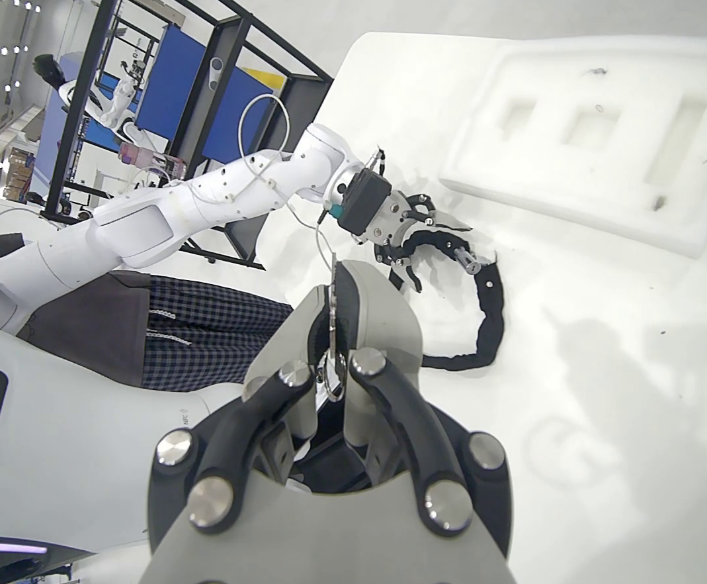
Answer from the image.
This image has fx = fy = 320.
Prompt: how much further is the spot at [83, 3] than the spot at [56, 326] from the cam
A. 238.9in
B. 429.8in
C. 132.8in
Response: C. 132.8in

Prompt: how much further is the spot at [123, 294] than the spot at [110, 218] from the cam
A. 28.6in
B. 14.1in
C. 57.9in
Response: B. 14.1in

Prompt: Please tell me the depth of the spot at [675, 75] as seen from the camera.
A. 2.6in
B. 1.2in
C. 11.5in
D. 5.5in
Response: C. 11.5in

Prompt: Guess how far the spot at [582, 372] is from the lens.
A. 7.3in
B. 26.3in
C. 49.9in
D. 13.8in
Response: D. 13.8in

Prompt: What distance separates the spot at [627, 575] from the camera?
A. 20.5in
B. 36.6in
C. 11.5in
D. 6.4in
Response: C. 11.5in

